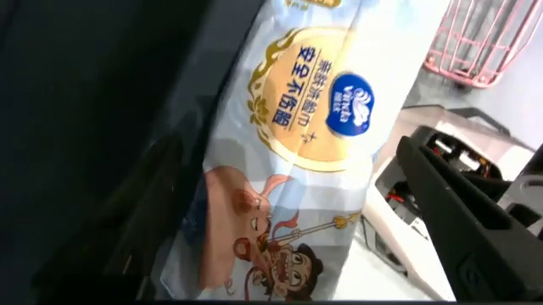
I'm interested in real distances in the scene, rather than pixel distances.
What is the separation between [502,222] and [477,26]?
1.173m

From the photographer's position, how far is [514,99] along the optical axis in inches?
38.67

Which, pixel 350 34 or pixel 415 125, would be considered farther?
pixel 415 125

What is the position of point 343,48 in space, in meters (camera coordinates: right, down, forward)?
(0.030, -0.045, 0.115)

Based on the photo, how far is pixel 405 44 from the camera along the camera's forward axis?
115 mm

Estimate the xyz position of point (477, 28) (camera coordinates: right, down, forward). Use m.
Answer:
(0.711, -0.442, 0.952)

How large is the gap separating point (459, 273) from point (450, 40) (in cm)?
113.4

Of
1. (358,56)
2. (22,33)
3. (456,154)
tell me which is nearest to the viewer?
(358,56)

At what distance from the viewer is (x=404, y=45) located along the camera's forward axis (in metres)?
0.115

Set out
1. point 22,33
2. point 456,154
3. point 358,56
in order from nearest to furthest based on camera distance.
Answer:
point 358,56
point 22,33
point 456,154

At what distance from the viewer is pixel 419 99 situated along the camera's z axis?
96.9cm

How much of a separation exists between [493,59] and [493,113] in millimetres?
183

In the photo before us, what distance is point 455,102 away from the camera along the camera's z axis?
975 mm

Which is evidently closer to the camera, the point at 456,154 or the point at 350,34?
the point at 350,34

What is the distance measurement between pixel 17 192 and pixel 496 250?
31.2cm

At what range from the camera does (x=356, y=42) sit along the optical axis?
0.115 metres

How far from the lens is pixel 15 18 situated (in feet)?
0.758

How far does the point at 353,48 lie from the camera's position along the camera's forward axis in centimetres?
11.5

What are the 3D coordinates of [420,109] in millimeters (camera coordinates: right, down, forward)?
(482, -151, 894)

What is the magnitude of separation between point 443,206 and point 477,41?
1.156m

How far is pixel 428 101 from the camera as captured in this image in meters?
0.970

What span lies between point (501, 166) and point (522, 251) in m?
1.035

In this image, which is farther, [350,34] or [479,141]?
[479,141]
